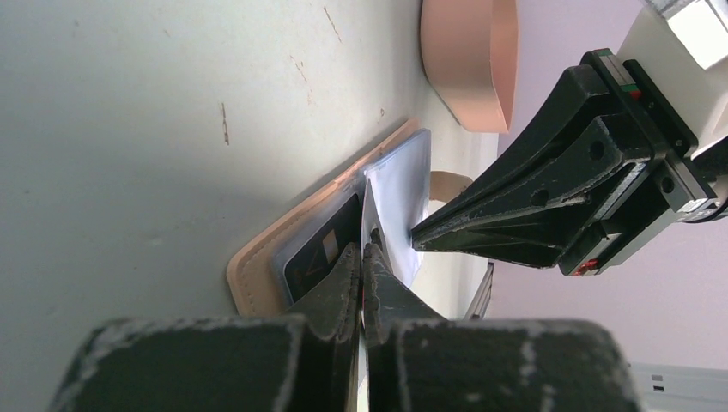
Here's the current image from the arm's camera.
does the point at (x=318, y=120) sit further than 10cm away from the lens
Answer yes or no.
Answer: yes
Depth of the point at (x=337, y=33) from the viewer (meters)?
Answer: Depth: 0.142m.
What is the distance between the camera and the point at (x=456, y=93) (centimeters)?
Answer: The point at (x=456, y=93) sits about 24.5cm away.
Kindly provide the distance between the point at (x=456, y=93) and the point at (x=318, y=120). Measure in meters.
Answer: Looks like 0.140m.
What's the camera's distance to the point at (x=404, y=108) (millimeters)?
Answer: Somewhere near 215mm.
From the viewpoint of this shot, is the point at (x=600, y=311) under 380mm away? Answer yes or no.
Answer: no
